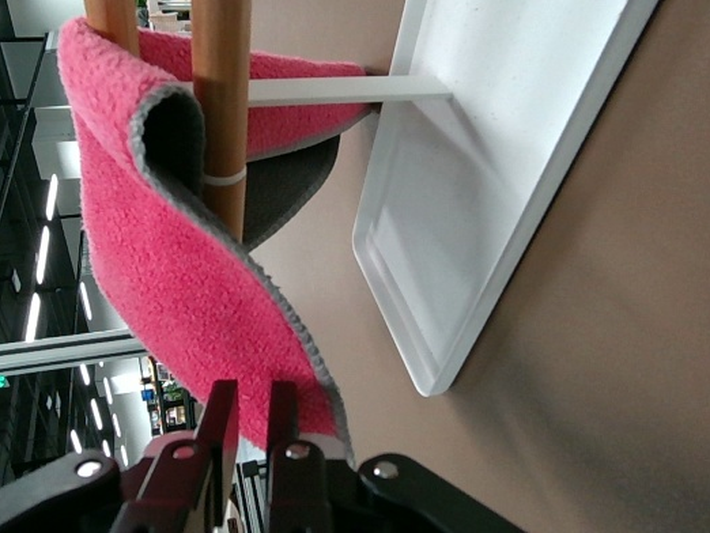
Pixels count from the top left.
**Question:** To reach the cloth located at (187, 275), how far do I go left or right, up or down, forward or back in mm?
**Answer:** Left: 19 millimetres, up: 43 millimetres and forward: 0 millimetres

